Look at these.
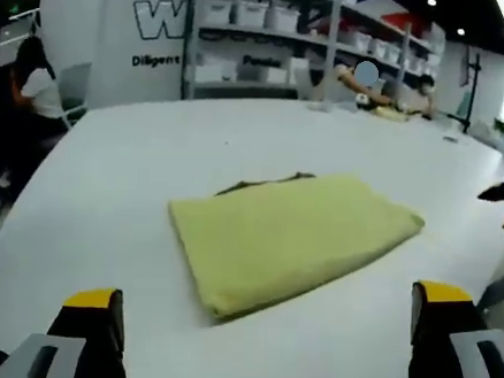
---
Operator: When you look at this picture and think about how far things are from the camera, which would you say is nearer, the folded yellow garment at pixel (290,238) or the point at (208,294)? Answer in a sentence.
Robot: The point at (208,294) sits closer.
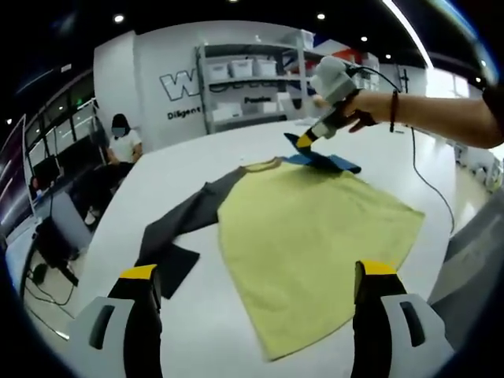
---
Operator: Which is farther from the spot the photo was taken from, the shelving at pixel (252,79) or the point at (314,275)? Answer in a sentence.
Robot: The shelving at pixel (252,79), it's more distant.
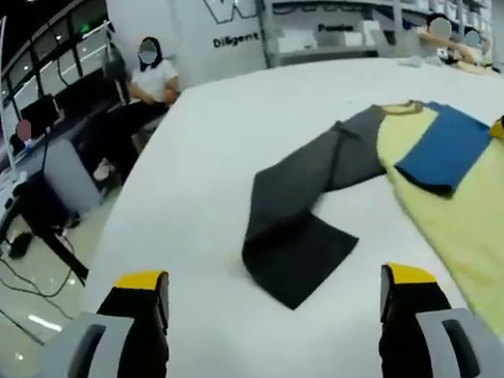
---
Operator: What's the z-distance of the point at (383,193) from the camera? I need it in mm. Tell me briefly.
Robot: 218 millimeters from the camera.
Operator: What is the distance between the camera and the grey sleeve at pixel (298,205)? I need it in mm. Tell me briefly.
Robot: Maybe 225 millimeters.
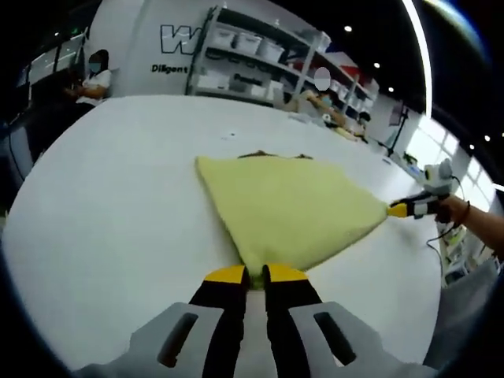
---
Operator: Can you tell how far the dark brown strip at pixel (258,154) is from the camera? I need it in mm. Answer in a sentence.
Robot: The depth is 312 millimeters.
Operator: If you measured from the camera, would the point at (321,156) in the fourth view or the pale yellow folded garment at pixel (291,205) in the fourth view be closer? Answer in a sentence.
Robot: The pale yellow folded garment at pixel (291,205) in the fourth view is closer to the camera.
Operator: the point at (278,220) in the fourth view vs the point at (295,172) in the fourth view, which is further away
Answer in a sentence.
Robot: I'd go with the point at (295,172) in the fourth view.
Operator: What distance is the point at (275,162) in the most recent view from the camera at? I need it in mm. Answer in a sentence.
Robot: The depth is 295 millimeters.
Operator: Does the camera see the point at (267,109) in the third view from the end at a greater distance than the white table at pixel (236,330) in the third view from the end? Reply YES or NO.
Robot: YES
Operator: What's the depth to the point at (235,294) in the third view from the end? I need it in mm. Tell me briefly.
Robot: 175 millimeters.
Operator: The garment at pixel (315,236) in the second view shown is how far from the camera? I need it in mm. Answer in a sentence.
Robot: The depth is 240 millimeters.
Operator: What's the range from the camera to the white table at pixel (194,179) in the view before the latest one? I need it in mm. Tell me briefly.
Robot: Depth: 319 millimeters.
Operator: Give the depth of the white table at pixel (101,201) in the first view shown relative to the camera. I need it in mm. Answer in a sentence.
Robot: It's about 346 millimeters away.
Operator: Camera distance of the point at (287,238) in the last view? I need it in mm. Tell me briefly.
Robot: Roughly 154 millimeters from the viewpoint.
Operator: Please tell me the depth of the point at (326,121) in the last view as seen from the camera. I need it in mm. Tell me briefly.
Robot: About 1154 millimeters.
